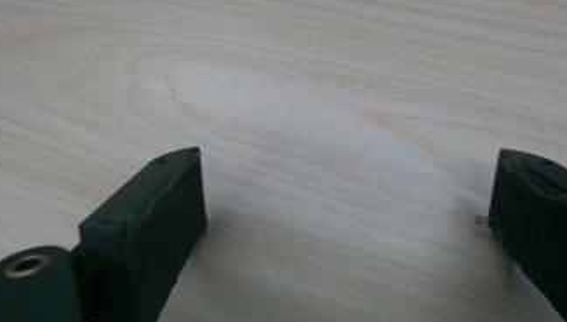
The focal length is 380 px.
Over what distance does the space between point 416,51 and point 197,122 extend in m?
0.079

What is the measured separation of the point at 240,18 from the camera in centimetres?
14.2

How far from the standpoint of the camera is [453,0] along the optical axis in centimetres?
13.8

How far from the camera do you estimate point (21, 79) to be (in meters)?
0.136

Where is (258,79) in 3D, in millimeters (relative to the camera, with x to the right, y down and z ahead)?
(-8, -28, 128)

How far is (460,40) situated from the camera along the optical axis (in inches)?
5.09

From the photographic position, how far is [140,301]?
6.3cm

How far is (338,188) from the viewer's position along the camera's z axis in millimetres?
109

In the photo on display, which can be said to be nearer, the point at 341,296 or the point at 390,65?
the point at 341,296

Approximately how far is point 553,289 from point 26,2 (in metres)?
0.194

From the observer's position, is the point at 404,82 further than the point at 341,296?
Yes

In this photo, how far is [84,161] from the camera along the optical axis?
0.120 meters

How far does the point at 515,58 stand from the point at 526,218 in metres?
0.077

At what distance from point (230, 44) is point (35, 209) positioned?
0.259 feet

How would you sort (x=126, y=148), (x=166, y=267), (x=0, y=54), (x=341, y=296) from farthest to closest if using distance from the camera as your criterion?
(x=0, y=54) → (x=126, y=148) → (x=341, y=296) → (x=166, y=267)

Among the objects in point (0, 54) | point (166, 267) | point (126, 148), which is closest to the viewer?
point (166, 267)

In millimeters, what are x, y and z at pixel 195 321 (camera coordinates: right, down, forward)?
(-21, 40, 97)

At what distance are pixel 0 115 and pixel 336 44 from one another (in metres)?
0.114

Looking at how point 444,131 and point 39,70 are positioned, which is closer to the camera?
point 444,131

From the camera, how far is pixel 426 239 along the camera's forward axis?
10.0 centimetres

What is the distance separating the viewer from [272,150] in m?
0.116

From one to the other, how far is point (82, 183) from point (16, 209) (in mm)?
19

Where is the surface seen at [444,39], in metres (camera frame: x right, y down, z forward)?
(0.058, -0.044, 0.130)
